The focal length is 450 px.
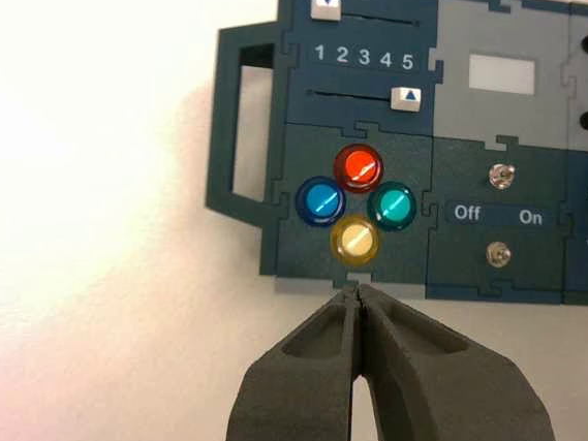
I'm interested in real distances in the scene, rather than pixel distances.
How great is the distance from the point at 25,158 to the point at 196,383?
0.730ft

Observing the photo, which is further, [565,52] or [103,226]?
[103,226]

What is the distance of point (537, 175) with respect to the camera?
29.8 cm

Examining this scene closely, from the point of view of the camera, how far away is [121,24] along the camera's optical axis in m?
0.377

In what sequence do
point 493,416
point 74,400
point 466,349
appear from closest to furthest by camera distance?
point 493,416, point 466,349, point 74,400

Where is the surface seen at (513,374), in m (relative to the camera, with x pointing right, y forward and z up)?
(0.039, 0.077, -0.028)

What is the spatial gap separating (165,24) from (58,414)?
1.056ft

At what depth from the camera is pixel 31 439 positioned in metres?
0.351

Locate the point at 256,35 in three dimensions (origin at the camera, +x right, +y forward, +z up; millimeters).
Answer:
(-23, 295, 120)

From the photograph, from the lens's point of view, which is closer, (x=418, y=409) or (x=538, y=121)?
(x=418, y=409)

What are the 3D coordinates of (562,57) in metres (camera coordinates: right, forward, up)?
(0.192, 0.306, 0.117)

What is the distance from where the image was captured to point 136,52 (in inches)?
14.80

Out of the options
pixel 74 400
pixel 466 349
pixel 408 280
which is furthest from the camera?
pixel 74 400

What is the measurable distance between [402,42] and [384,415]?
261mm

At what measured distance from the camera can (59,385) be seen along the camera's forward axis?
1.165 ft

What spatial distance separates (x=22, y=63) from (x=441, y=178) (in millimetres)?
336

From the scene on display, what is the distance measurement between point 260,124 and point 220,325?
169mm

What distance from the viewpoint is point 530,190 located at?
0.975 ft

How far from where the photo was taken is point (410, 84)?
0.298 meters

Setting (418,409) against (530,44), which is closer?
(418,409)

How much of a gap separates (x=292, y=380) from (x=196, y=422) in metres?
0.319

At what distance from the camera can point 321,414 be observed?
7.0cm

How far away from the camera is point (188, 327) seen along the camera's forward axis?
363 mm
